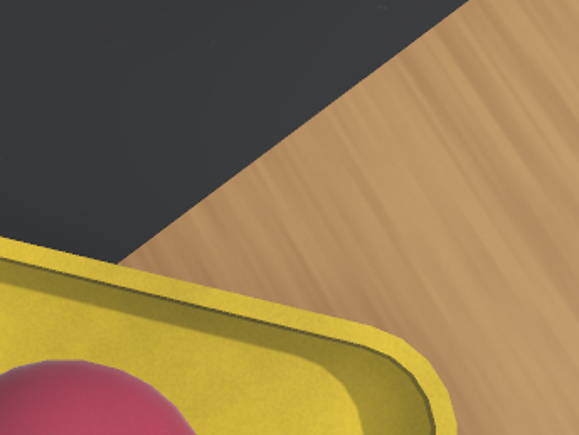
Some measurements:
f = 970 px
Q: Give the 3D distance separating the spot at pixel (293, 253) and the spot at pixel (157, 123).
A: roughly 1.7 inches
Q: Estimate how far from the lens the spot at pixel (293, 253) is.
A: roughly 8.6 inches
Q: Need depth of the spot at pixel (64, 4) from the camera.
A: roughly 9.1 inches
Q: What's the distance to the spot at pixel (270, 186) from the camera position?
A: roughly 8.7 inches
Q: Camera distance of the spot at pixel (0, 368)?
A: roughly 8.3 inches
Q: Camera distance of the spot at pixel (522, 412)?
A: roughly 8.3 inches
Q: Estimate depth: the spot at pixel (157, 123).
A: roughly 8.9 inches
